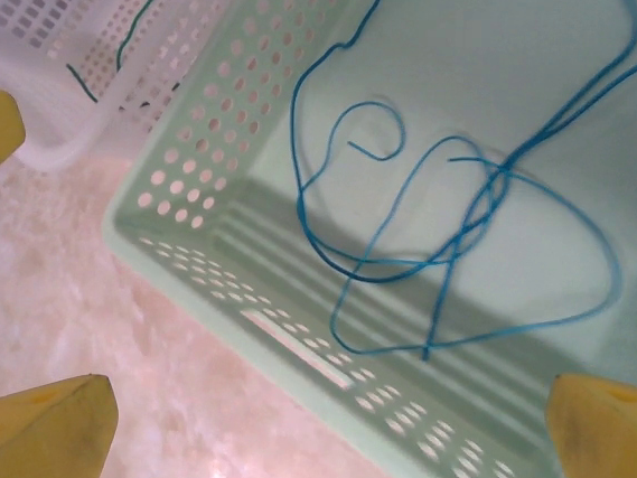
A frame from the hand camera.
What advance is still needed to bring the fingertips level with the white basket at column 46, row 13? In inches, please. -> 14.2 inches.
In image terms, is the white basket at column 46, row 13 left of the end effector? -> Yes.
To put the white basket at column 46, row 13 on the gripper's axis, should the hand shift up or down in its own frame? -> Up.
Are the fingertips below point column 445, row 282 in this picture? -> Yes.
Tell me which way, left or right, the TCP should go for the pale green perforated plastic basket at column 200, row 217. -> Left.
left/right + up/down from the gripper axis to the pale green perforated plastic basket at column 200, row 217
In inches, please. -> Left: 3.4 inches / down: 1.9 inches.
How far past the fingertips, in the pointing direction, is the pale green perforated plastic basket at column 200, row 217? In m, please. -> 0.200 metres.
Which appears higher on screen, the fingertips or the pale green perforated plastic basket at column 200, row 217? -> The pale green perforated plastic basket at column 200, row 217.
